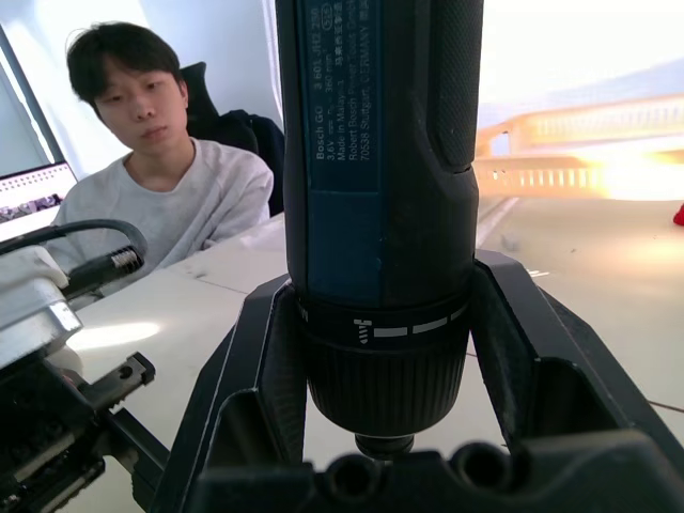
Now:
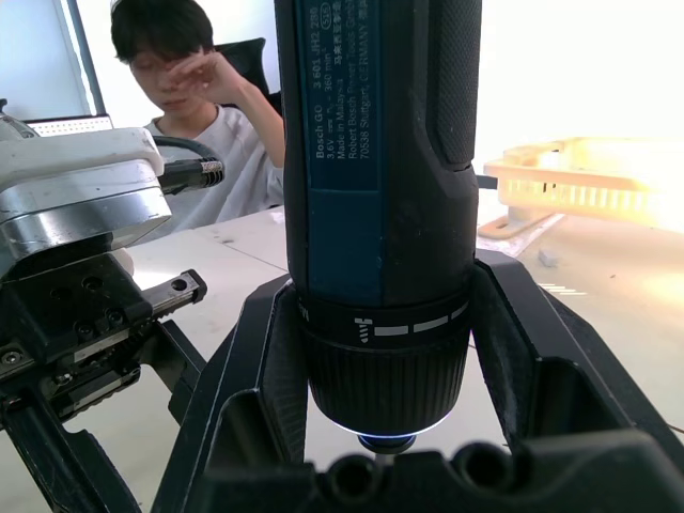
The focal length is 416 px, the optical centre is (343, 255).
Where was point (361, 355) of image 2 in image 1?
on the gripper
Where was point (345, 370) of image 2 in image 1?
on the gripper
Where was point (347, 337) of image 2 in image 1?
on the gripper
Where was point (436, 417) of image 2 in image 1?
on the gripper
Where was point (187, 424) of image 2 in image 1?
on the gripper
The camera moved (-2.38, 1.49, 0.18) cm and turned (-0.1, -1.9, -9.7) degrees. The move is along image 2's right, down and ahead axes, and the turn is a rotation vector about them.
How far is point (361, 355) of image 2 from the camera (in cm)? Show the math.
In image 1: it moves with the camera, so can't triangulate
Estimated depth ~ 7.8 cm
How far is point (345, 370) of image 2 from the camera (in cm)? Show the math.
In image 1: it moves with the camera, so can't triangulate
Estimated depth ~ 8.1 cm
